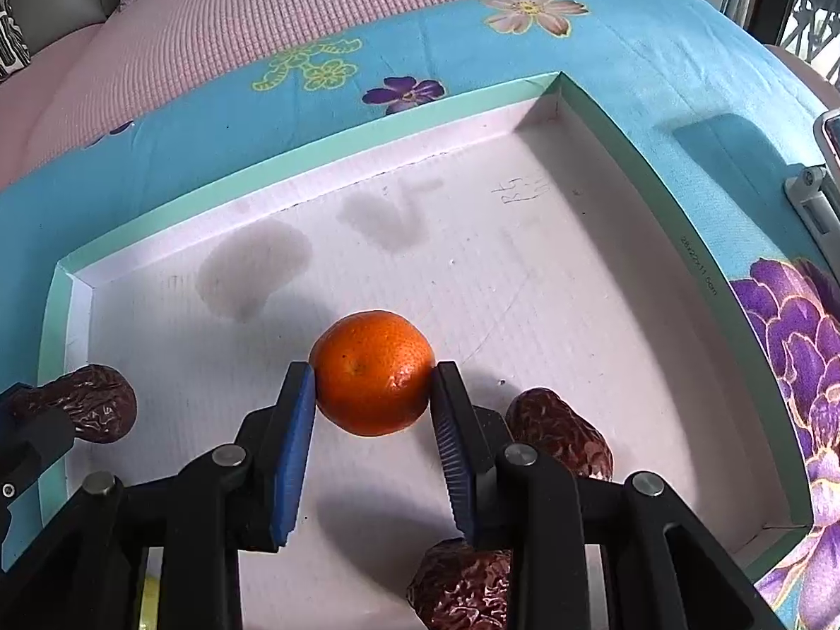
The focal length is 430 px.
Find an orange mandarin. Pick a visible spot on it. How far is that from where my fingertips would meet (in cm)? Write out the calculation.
Where the fingertips would meet: at (372, 382), depth ≈ 12.9 cm
Orange mandarin: at (373, 371), depth ≈ 11.7 cm
Ahead = object depth - fingertip depth = 11.7 - 12.9 = -1.2 cm
Right of the fingertips ≈ 0.0 cm
Down from the fingertips ≈ -0.7 cm
Straight-line distance = sqrt(ahead^2 + right^2 + down^2) = sqrt((-1.2)^2 + 0.0^2 + (-0.7)^2) = 1.4 cm
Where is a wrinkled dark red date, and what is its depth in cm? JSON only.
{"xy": [95, 403], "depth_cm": 13.7}
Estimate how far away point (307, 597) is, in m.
0.124
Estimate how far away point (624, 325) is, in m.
0.148
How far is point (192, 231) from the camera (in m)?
0.212
